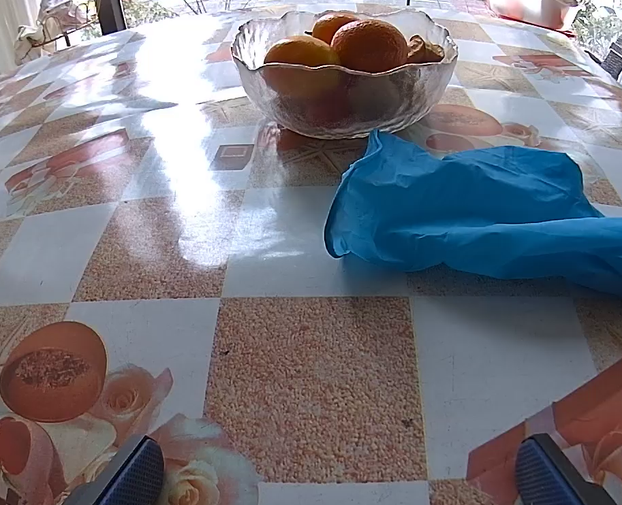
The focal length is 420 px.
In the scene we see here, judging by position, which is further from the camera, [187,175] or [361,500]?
[187,175]

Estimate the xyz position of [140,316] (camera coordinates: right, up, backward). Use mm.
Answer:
(-62, -22, -143)

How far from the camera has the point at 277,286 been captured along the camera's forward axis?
0.149 m

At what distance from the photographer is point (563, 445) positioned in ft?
0.326

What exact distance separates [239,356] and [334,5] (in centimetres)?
45.3

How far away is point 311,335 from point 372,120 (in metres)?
0.115

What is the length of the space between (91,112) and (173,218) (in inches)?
7.09

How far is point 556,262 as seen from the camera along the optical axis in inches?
5.17

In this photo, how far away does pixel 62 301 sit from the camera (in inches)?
5.96

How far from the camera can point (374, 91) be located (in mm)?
182

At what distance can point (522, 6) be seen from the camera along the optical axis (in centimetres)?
109.9

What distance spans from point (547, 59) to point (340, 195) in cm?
33.4

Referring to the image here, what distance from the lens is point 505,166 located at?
0.560 feet

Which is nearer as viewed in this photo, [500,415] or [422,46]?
[500,415]

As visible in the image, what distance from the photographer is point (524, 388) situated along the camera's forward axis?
0.375 feet

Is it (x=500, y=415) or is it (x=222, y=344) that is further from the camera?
(x=222, y=344)

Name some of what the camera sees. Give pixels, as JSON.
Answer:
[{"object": "blue glove", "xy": [525, 221]}]

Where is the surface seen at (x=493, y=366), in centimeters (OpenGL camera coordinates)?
(5.8, -3.5, -12.1)
